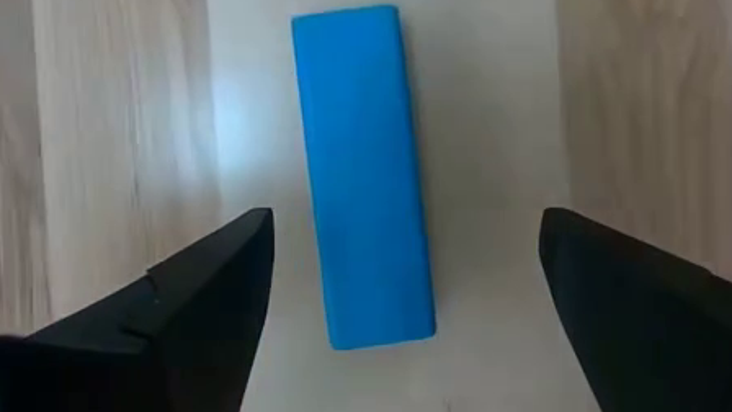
To pick up the blue block at (355, 95), how wide is it across? [centimeters] Just the number.
2.6
how long is the thing, the blue block at (355, 95)
[centimeters] Just the number.
8.1
